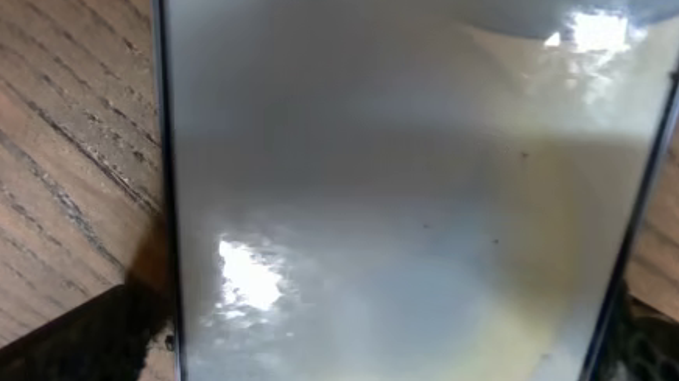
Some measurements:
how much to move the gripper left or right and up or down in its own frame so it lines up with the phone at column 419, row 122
0.008 m right, 0.037 m up
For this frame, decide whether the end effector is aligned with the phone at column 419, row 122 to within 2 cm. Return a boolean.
False
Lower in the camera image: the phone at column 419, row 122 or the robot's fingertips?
The robot's fingertips
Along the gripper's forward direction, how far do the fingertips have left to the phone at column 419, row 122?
0.006 m
